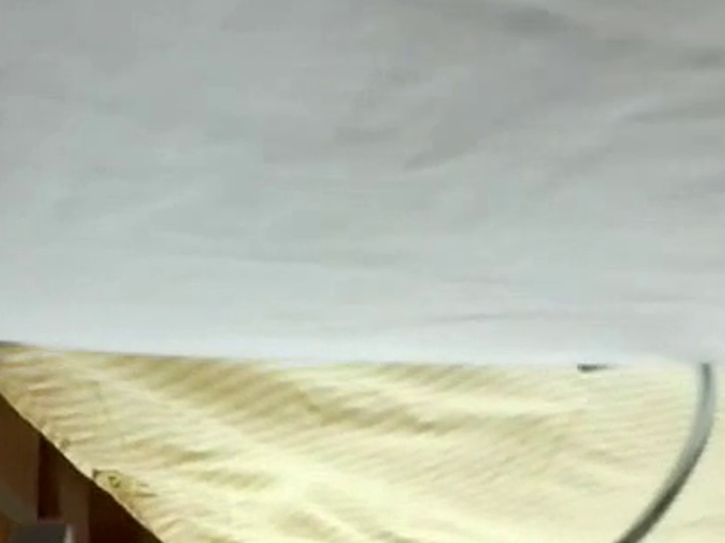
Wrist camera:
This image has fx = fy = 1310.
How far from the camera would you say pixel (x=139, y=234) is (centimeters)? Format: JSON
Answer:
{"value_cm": 14.3}
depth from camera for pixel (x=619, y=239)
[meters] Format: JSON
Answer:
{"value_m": 0.152}
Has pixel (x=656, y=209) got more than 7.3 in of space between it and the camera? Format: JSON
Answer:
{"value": false}
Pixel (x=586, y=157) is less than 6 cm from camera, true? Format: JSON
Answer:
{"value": false}
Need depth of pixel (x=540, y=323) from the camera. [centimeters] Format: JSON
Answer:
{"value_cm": 17.2}
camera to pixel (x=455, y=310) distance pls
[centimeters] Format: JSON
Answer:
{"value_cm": 16.7}
